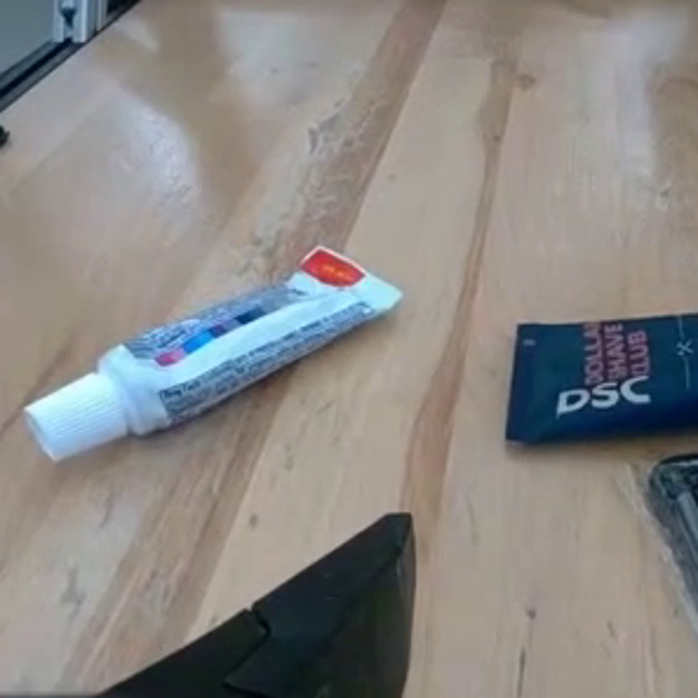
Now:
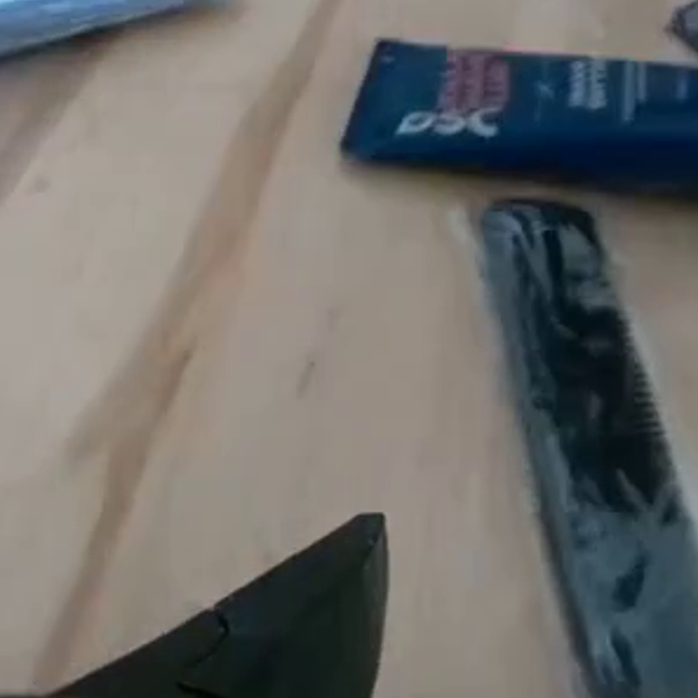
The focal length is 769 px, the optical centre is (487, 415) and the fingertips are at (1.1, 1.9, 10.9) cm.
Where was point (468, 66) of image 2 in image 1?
[607, 338]
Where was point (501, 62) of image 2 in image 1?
[636, 328]
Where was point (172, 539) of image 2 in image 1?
out of view
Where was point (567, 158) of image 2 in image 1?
out of view
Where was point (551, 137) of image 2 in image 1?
out of view
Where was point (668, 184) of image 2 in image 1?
out of view
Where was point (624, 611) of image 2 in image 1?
out of view
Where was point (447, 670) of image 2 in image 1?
out of view
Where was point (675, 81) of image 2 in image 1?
out of view
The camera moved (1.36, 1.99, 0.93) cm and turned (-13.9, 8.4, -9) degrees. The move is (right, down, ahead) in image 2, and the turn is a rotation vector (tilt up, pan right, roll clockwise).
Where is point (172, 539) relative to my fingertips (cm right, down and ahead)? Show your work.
In image 1: out of view, so can't triangulate
Estimated depth: about 12.9 cm
Right of the camera = (x - centre x) * depth / focal length = (172 - 487) * 12.9 / 769 = -5.3 cm
Down from the camera = (y - centre y) * depth / focal length = (539 - 415) * 12.9 / 769 = 2.1 cm
From the fingertips = (right, down, depth) - fingertips = (-5.3, 2.1, 12.9) - (1.1, 1.9, 10.9) = (-6.4, 0.2, 2.0) cm
Between the fingers? no
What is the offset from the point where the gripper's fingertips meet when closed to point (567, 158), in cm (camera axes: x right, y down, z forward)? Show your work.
In image 1: out of view, so can't triangulate
Estimated depth: about 17.5 cm
Right of the camera = (x - centre x) * depth / focal length = (567 - 487) * 17.5 / 769 = 1.8 cm
Down from the camera = (y - centre y) * depth / focal length = (158 - 415) * 17.5 / 769 = -5.8 cm
From the fingertips = (right, down, depth) - fingertips = (1.8, -5.8, 17.5) - (1.1, 1.9, 10.9) = (0.7, -7.7, 6.6) cm
Between the fingers? no
